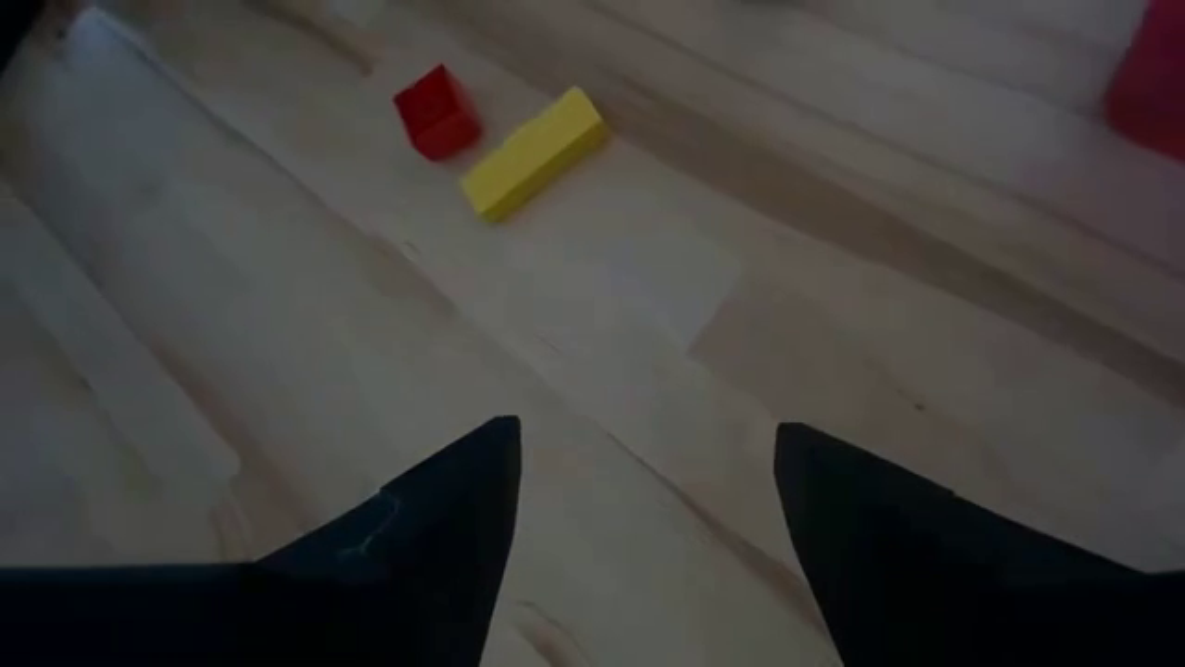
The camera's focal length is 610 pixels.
> need width of the small red cube
0.033 m
> Tell me the distance between the yellow bar at (534, 152) and the small red cube at (432, 108).
0.059 m
